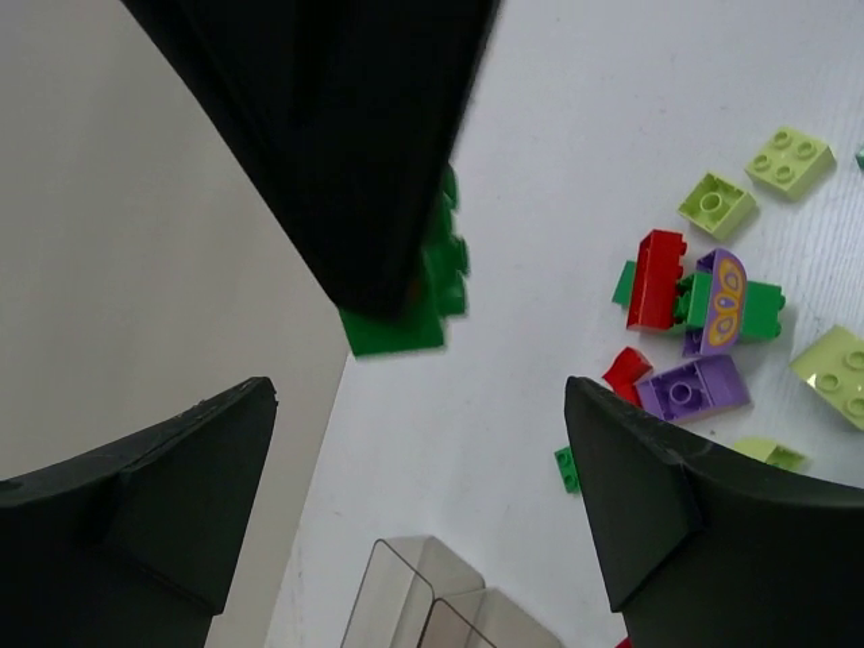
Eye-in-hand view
Q: From the camera's view, the space between the green brick at column 793, row 161 and the red lego at column 662, row 249 lies on which side of the red lego at column 662, row 249, right or left?
A: Right.
Q: Would the test x > width / 2 evaluate to true for the green brick at column 793, row 161?
A: Yes.
Q: With pixel x increasing to the right, is the image centre's x minus the red lego at column 662, row 249's x-coordinate positive or negative?
A: Negative.
